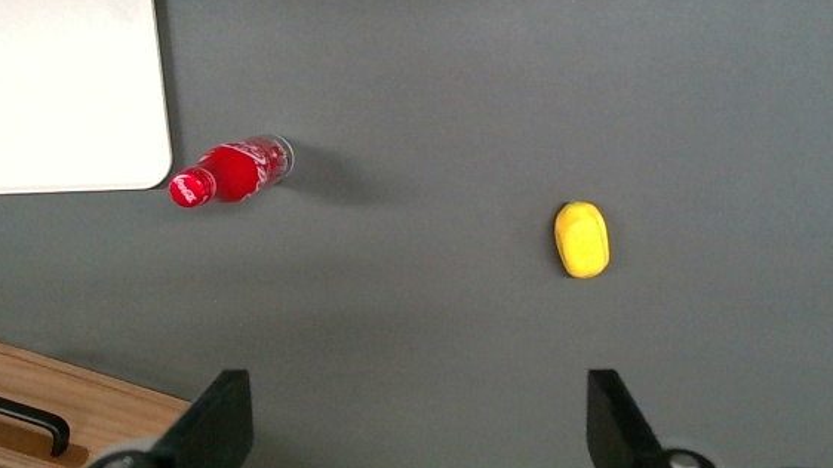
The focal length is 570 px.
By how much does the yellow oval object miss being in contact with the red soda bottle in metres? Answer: 0.27
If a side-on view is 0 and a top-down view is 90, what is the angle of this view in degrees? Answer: 75
